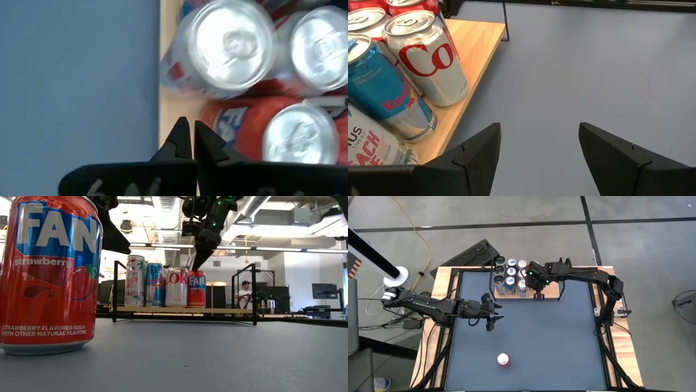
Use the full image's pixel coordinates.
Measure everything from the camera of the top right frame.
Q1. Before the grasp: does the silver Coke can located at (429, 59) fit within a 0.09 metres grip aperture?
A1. yes

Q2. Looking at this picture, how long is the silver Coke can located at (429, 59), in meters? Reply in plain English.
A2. A ruler laid along the silver Coke can located at (429, 59) would read about 0.129 metres.

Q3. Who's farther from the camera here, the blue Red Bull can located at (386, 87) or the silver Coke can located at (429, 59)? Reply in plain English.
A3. Of the blue Red Bull can located at (386, 87) and the silver Coke can located at (429, 59), the camera is farther from the silver Coke can.

